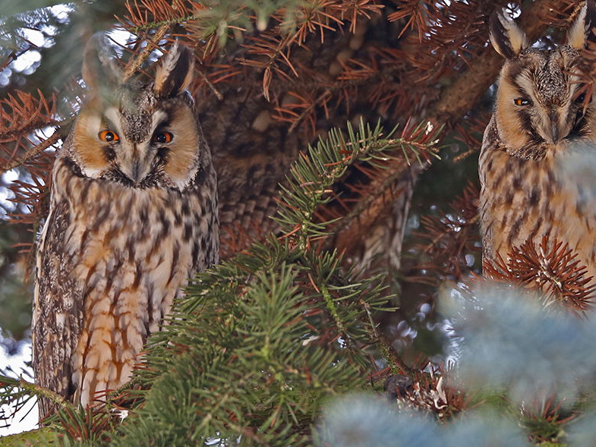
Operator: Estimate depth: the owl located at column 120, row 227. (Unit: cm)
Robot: Roughly 74.9 cm.
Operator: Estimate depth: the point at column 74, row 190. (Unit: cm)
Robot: Roughly 76.1 cm.
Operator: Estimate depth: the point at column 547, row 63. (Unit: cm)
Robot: Roughly 67.3 cm.
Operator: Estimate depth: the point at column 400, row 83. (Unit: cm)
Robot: Roughly 77.5 cm.
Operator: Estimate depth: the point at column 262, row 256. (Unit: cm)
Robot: Roughly 55.3 cm.
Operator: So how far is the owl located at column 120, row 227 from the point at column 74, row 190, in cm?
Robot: Roughly 4.8 cm.
